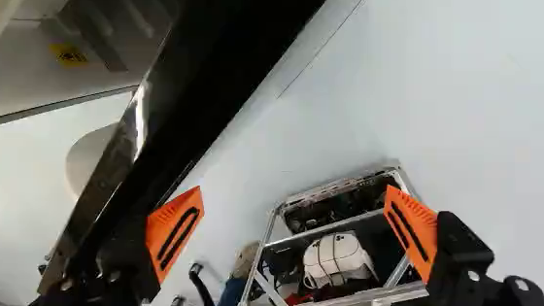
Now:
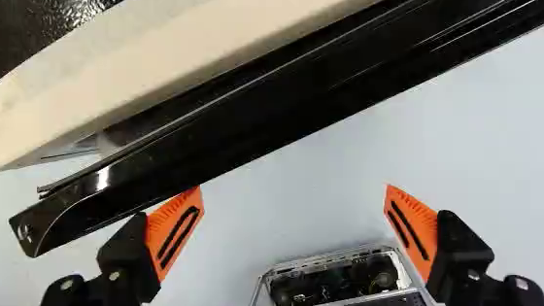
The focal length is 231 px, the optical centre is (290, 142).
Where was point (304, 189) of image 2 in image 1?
[301, 125]
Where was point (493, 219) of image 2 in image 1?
[503, 124]
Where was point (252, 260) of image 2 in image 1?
[266, 197]
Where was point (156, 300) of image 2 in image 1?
[194, 240]
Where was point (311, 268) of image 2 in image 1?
[319, 197]
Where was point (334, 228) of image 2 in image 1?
[337, 158]
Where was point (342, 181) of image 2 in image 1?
[338, 110]
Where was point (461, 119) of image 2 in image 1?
[467, 17]
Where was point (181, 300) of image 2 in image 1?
[214, 237]
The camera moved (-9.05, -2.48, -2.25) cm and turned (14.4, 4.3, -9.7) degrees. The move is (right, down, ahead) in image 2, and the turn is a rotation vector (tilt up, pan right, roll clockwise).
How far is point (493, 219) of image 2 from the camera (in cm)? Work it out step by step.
Same point in image 1: (503, 124)
Lens distortion: small
Without the rotation = (503, 124) rotated by (-14.4, -4.3, 9.7) degrees = (474, 215)
Disparity in x = 474 − 493 = -19 px
Pixels from centre = 474 − 290 = 184 px
Depth = (focal length × move right − pixels from centre × move ahead) ÷ disparity = (231 × (-9.05) − 184 × (-2.25)) ÷ (-19) = (-2090.55 − (-414)) ÷ (-19) = -1676.55 ÷ (-19) = 88.2 cm
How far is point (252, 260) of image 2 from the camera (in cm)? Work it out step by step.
Same point in image 1: (266, 197)
Lens distortion: small
Without the rotation = (266, 197) rotated by (-14.4, -4.3, 9.7) degrees = (230, 257)
Disparity in x = 230 − 252 = -22 px
Pixels from centre = 230 − 290 = -60 px
Depth = (focal length × move right − pixels from centre × move ahead) ÷ disparity = (231 × (-9.05) − (-60) × (-2.25)) ÷ (-22) = (-2090.55 − 135) ÷ (-22) = -2225.55 ÷ (-22) = 101.2 cm
